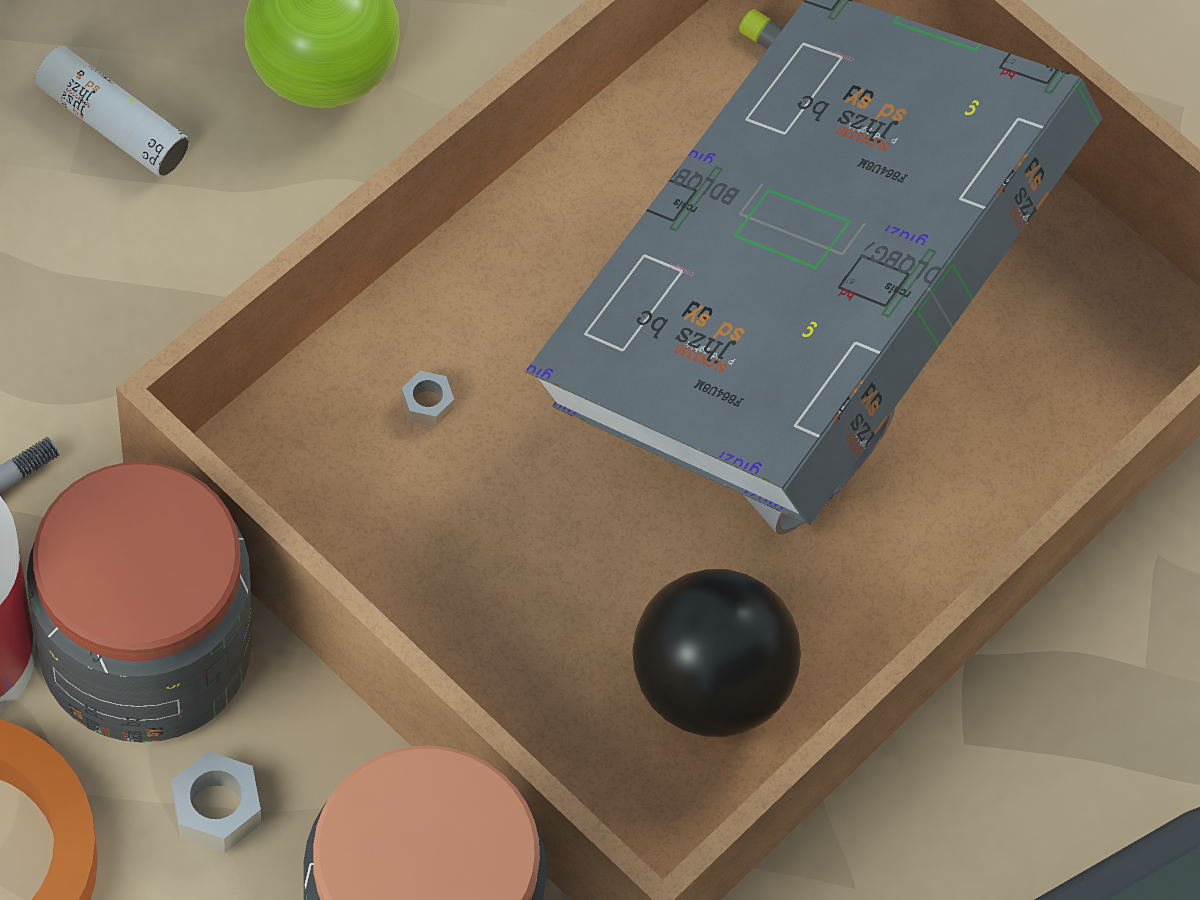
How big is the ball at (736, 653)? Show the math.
Actual span ~ 6.6 cm
Edges: (632, 653), (800, 653)
Span in the image = 800 - 632 = 168 px
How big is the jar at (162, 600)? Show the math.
Actual span ~ 8.4 cm
Edges: (30, 605), (250, 598)
Span in the image = sqrt((250 - 30)**2 + (605 - 598)**2) = 220 px
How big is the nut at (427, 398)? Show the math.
Actual span ~ 2.2 cm
Edges: (402, 393), (453, 404)
Span in the image = sqrt((453 - 402)**2 + (404 - 393)**2) = 52 px
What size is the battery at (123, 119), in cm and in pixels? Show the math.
Actual span ~ 7.3 cm
Edges: (43, 60), (179, 161)
Span in the image = sqrt((179 - 43)**2 + (161 - 60)**2) = 169 px
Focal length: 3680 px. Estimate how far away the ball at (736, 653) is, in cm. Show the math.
Depth = focal length * actual span / span in the image = 3680 * 6.6 / 168 = 144.6 cm
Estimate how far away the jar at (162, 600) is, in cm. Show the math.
Depth = focal length * actual span / span in the image = 3680 * 8.4 / 220 = 140.5 cm
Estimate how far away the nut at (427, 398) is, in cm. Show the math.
Depth = focal length * actual span / span in the image = 3680 * 2.2 / 52 = 155.7 cm
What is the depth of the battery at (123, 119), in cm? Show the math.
Depth = focal length * actual span / span in the image = 3680 * 7.3 / 169 = 159.0 cm
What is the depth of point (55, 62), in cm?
157.1
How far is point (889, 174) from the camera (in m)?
1.445
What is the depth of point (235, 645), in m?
1.425
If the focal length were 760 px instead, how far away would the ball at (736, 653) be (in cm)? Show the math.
Depth = focal length * actual span / span in the image = 760 * 6.6 / 168 = 29.9 cm
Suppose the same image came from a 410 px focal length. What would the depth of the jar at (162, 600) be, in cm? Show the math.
Depth = focal length * actual span / span in the image = 410 * 8.4 / 220 = 15.7 cm
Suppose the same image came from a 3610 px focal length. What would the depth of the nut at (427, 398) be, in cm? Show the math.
Depth = focal length * actual span / span in the image = 3610 * 2.2 / 52 = 152.7 cm
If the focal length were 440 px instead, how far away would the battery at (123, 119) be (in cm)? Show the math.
Depth = focal length * actual span / span in the image = 440 * 7.3 / 169 = 19.0 cm
